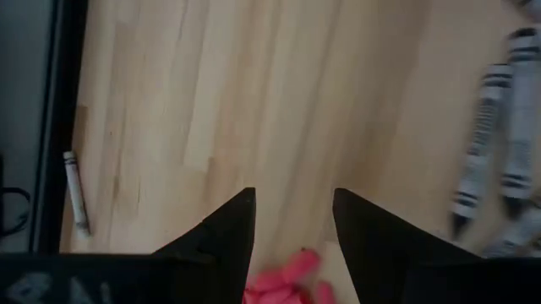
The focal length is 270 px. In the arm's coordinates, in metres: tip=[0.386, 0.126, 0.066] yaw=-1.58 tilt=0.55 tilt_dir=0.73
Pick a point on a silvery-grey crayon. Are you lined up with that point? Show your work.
Silvery-grey crayon: at (496, 79)
Where the gripper would land: (330, 189)
Gap right in the image ≈ 0.083 m
Gap up in the image ≈ 0.056 m
Image right, in the arm's axes = (cos(yaw), sin(yaw)) = (cos(-1.58), sin(-1.58)) = (-0.009, -1.000)
Image up, in the arm's axes = (-sin(yaw), cos(yaw)) = (1.000, -0.009)
Move = gap right × image right + gap up × image up = 0.083 × (-0.009, -1.000) + 0.056 × (1.000, -0.009) = (0.055, -0.084) m
Target = tip + move = (0.386, 0.126) + (0.055, -0.084) = (0.441, 0.042) m
Length of the move = √(0.055² + (-0.084)²) = 0.100 m
Lined up (within 0.02 m)? 0.100 ≥ 0.02, so no
